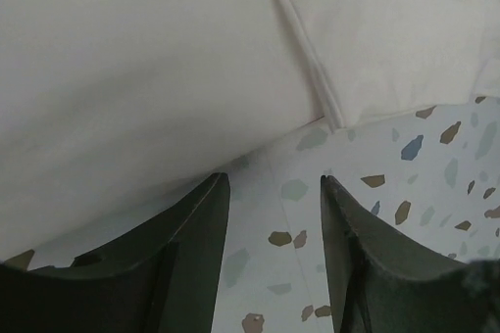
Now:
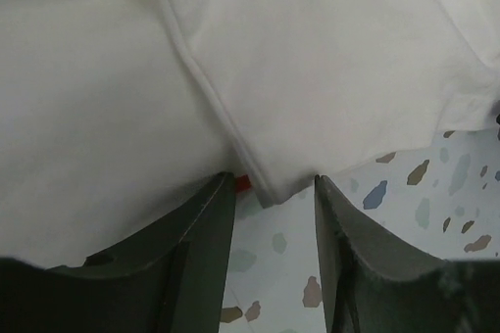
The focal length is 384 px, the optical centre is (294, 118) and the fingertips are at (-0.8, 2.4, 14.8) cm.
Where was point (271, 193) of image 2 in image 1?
[341, 117]
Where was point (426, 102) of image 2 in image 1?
[468, 61]
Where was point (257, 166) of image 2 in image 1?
[331, 91]
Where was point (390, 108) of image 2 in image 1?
[436, 62]
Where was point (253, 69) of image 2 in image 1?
[331, 9]
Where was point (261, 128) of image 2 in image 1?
[336, 60]
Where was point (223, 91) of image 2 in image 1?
[306, 21]
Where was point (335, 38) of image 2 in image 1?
out of view
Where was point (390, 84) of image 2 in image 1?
[439, 40]
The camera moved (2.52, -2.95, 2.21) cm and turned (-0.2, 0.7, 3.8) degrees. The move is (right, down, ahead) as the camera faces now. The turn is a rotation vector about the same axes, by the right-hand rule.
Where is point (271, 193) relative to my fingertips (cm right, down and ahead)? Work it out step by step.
Same point in image 1: (341, 117)
Lens distortion: small
With the camera's turn undone = (341, 117) rotated by (0.2, -0.7, -3.8) degrees = (336, 113)
Parallax in y = 113 − 193 = -80 px
Pixels from centre = 113 − 118 = -5 px
Depth = (focal length × move down − pixels from centre × move ahead) / parallax = (384 × (-2.95) − (-5) × 2.21) / (-80) = (-1132.8 − (-11.05)) / (-80) = -1121.75 / (-80) = 14.0 cm
Right of the camera = (x − centre x) × depth / focal length = (271 − 294) × 14.0 / 384 = -0.8 cm
Down from the camera = (y − centre y) × depth / focal length = (193 − 118) × 14.0 / 384 = 2.7 cm
Offset = (right, down, depth) − fingertips = (-0.8, 2.7, 14.0) − (-0.8, 2.4, 14.8) = (0.0, 0.3, -0.8) cm
Would the fingertips close on that exact spot? yes
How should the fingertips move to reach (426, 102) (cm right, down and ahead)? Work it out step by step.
Same point in image 1: (468, 61)
Lens distortion: small
With the camera's turn undone = (468, 61) rotated by (0.2, -0.7, -3.8) degrees = (458, 49)
Parallax in y = 49 − 102 = -53 px
Pixels from centre = 49 − 118 = -69 px
Depth = (focal length × move down − pixels from centre × move ahead) / parallax = (384 × (-2.95) − (-69) × 2.21) / (-53) = (-1132.8 − (-152.49)) / (-53) = -980.31 / (-53) = 18.5 cm
Right of the camera = (x − centre x) × depth / focal length = (426 − 294) × 18.5 / 384 = 6.4 cm
Down from the camera = (y − centre y) × depth / focal length = (102 − 118) × 18.5 / 384 = -0.8 cm
Offset = (right, down, depth) − fingertips = (6.4, -0.8, 18.5) − (-0.8, 2.4, 14.8) = (7.2, -3.2, 3.7) cm
Would the fingertips close on that exact spot? no
